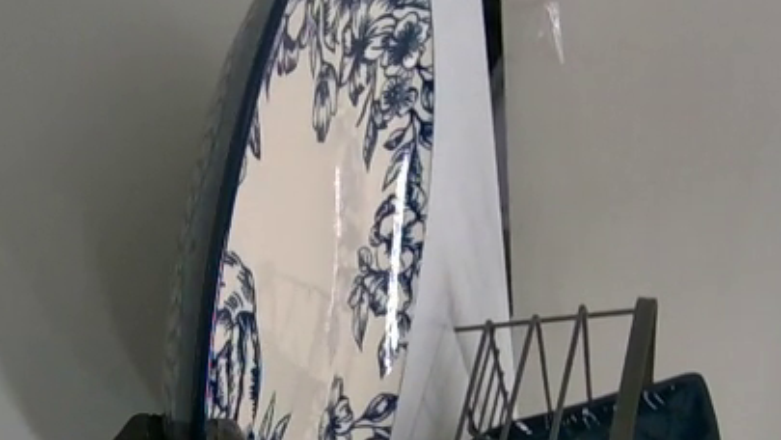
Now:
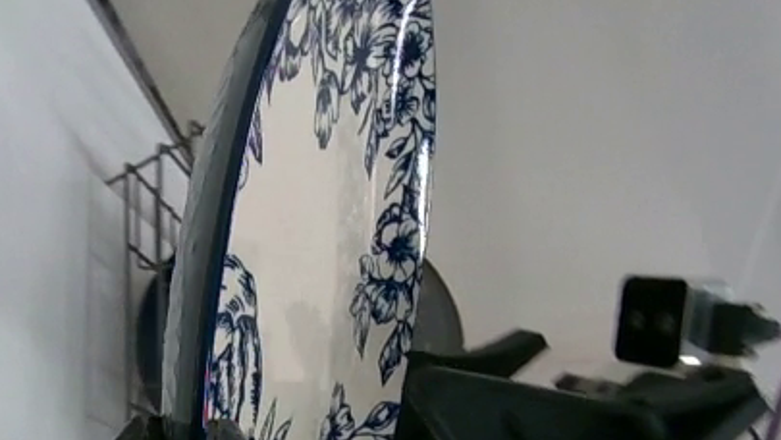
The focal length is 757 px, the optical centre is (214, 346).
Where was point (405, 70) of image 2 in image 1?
moved
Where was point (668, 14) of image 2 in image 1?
out of view
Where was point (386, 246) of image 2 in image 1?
moved
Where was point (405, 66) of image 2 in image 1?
moved
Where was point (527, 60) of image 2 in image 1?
out of view
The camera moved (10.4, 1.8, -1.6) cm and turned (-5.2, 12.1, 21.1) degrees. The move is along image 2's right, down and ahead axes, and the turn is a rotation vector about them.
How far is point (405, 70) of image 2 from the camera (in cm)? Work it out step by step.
In image 1: it moved, so can't triangulate
Depth by eye ≈ 25.7 cm
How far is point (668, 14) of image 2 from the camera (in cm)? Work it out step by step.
In image 1: out of view, so can't triangulate
Depth by eye ≈ 60.3 cm
